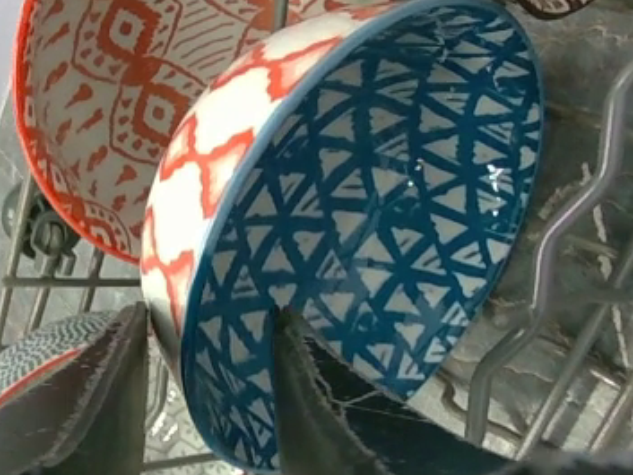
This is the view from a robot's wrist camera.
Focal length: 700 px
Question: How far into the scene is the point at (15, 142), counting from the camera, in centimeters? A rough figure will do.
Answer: 44 cm, roughly.

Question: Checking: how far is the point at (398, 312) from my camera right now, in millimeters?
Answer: 212 mm.

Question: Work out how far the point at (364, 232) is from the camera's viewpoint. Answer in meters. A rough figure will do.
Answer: It's 0.21 m away.

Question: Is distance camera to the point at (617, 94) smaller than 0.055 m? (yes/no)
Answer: no

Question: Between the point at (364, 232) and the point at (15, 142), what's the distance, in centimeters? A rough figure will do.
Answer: That's roughly 32 cm.

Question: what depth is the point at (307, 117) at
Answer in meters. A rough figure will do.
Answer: Somewhere near 0.19 m.

